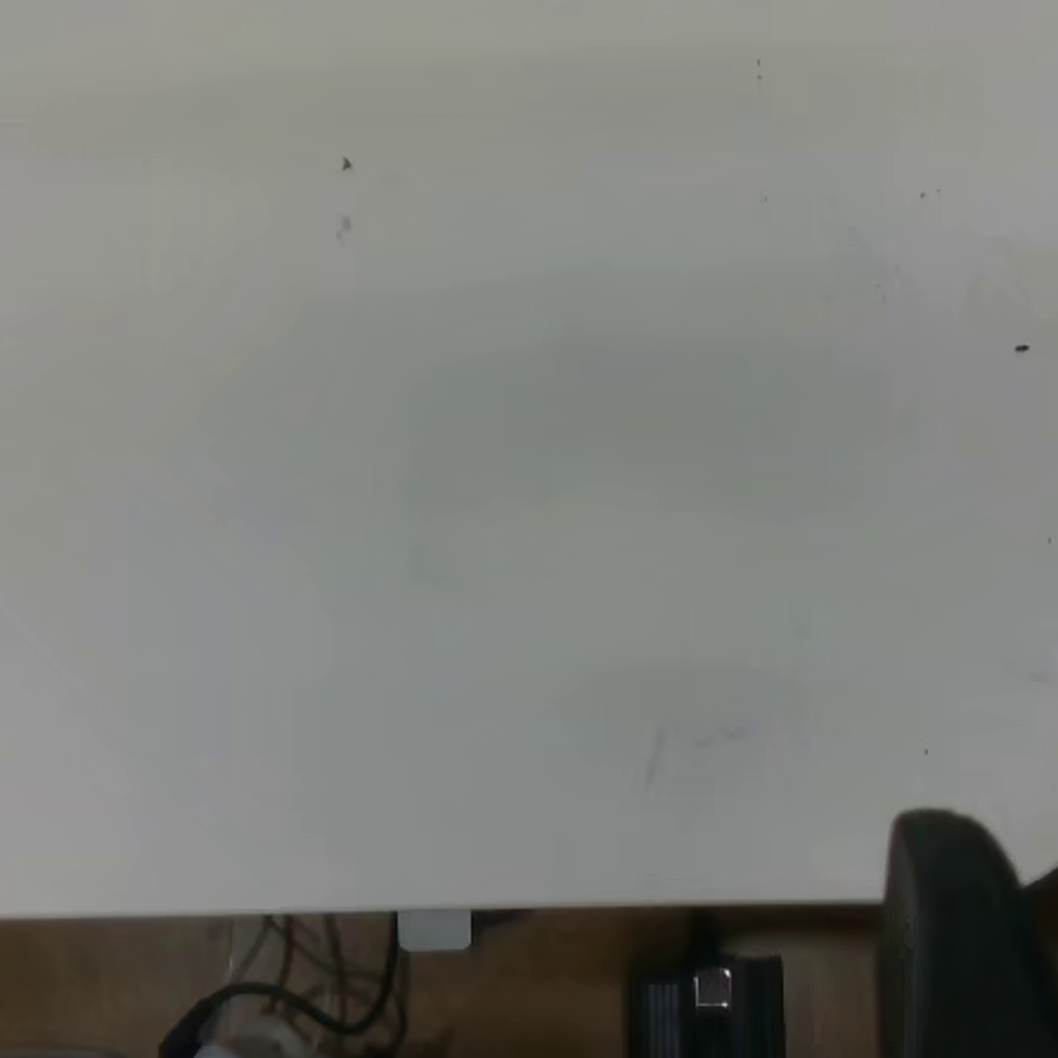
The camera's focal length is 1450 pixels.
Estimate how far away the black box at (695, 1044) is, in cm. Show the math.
Physical size ≈ 12.3 cm
Endpoints: (630, 1044), (784, 1044)
Size in the image = 784 - 630 = 154 px
Depth = focal length * physical size / size in the image = 1450 * 12.3 / 154 = 115.8 cm
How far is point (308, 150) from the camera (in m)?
0.45
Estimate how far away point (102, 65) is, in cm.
46.3
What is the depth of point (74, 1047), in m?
1.21
